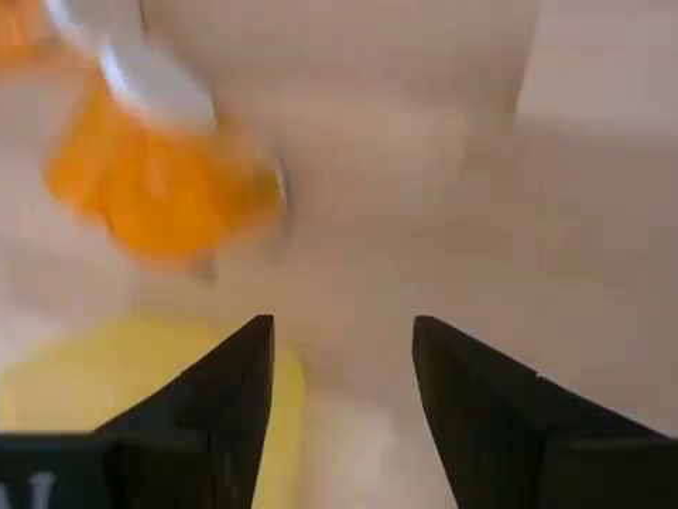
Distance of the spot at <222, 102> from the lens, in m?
0.193 meters or so.
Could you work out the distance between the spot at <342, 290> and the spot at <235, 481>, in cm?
Looks like 14.2 centimeters.
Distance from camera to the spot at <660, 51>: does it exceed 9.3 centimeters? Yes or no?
yes
